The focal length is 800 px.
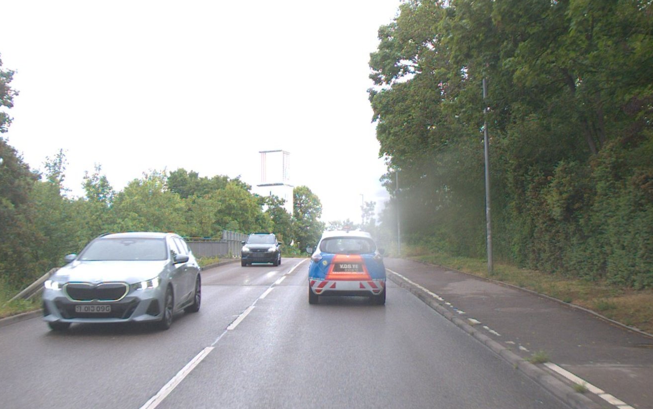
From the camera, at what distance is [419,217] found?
212 feet

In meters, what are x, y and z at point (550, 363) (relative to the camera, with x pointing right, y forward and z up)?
(2.51, 8.95, -1.70)

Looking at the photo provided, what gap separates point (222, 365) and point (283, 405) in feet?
7.41

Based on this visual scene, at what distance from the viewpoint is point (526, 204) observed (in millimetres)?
25748

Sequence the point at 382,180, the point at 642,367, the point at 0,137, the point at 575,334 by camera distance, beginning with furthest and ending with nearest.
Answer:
the point at 382,180 → the point at 0,137 → the point at 575,334 → the point at 642,367

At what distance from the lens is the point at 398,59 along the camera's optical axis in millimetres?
39661

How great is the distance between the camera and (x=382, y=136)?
3875cm

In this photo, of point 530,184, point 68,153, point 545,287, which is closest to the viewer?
point 545,287

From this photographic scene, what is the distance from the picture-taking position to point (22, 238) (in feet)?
59.0

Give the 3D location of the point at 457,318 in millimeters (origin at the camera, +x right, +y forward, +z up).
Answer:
(2326, 14139, -1929)

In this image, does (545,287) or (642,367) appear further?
(545,287)

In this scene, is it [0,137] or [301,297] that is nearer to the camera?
[0,137]

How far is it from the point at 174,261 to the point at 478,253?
22.2 metres

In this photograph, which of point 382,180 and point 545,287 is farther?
point 382,180

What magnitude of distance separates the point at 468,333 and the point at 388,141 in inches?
981

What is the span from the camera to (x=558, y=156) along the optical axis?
940 inches

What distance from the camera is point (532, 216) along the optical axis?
2548 centimetres

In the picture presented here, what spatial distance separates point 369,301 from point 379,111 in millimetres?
27621

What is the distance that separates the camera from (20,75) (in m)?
18.9

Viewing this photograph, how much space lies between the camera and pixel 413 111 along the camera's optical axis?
34751 mm

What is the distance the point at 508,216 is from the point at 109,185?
4810 cm

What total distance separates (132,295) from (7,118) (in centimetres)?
680

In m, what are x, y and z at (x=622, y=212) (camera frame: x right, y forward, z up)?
(6.38, 17.16, -0.16)
